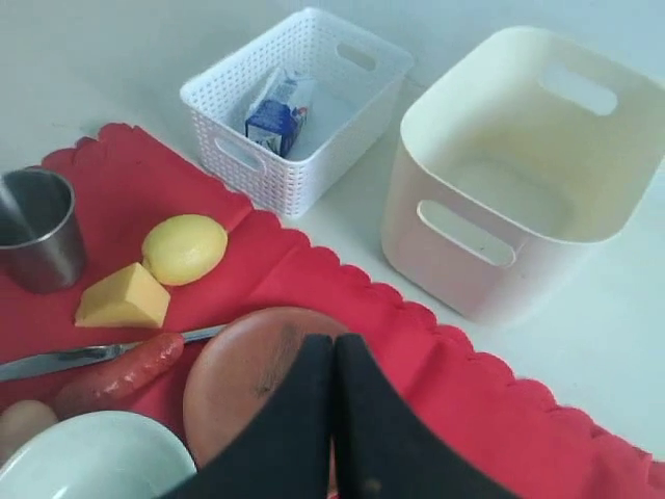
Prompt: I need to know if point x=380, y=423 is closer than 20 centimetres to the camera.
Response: yes

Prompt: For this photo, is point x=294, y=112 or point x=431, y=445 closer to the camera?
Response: point x=431, y=445

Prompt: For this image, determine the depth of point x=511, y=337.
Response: 45.3 centimetres

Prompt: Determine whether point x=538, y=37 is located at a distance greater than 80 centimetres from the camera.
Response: no

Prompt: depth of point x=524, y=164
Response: 57.7 centimetres

